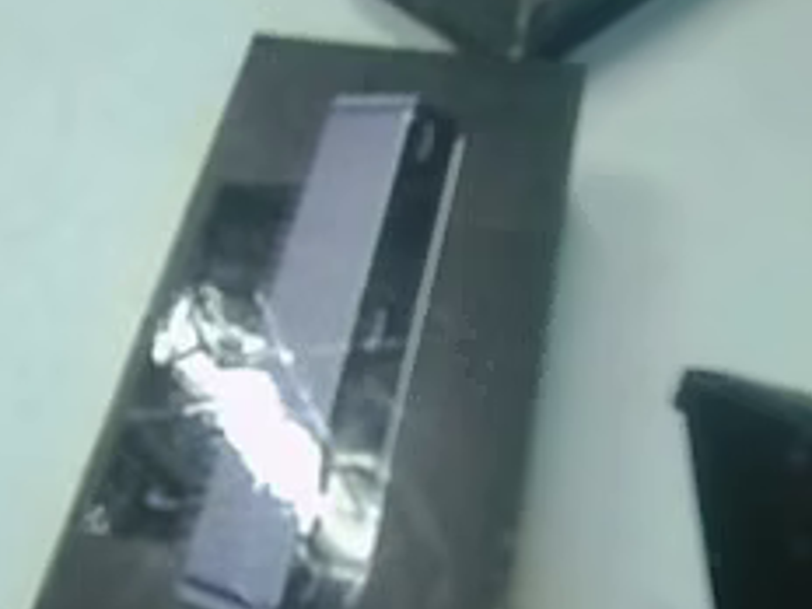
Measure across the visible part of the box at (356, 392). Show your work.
True size: about 5.1 cm
Opposite edges: (135, 359), (530, 419)
Size in pixels = sqrt((530 - 135)^2 + (419 - 359)^2) = 400 px
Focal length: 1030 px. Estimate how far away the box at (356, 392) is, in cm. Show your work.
Distance = focal length * true size / size in pixels = 1030 * 5.1 / 400 = 13.1 cm
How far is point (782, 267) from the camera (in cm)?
16.3
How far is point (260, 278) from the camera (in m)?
0.139
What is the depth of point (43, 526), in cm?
15.7
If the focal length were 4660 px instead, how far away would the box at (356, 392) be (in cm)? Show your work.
Distance = focal length * true size / size in pixels = 4660 * 5.1 / 400 = 59.4 cm
